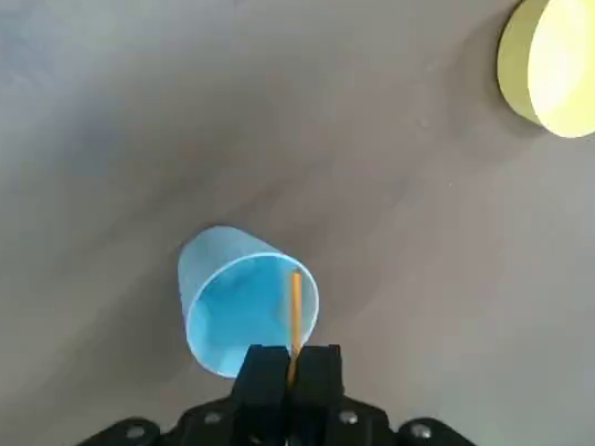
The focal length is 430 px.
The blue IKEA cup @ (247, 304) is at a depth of 11.5 inches.
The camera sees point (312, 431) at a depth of 4.5 inches.
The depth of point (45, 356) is 11.4 inches.
